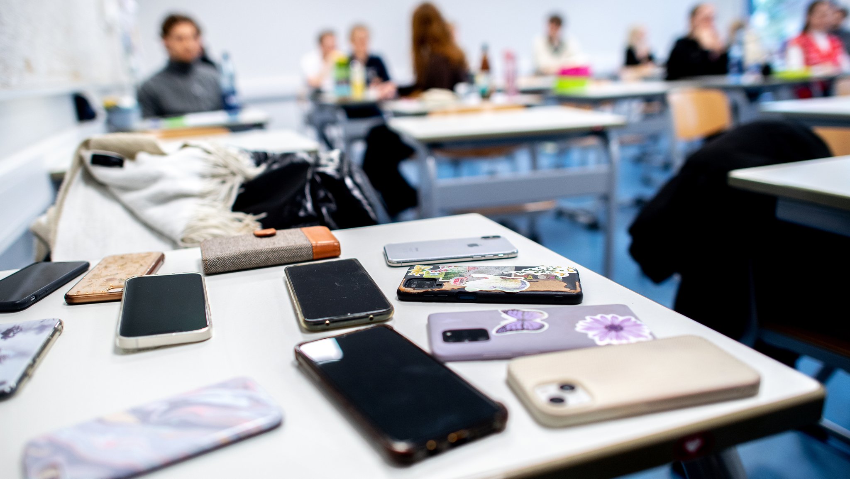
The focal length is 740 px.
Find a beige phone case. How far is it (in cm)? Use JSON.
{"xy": [630, 379], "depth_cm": 44.7}
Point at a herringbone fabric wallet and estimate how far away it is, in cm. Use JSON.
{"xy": [267, 248], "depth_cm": 69.5}
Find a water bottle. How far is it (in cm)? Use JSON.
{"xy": [228, 85], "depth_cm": 252.3}
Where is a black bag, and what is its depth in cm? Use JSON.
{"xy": [310, 193], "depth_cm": 98.0}
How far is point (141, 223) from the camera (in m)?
0.93
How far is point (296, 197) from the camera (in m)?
0.97
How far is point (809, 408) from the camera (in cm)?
44.5
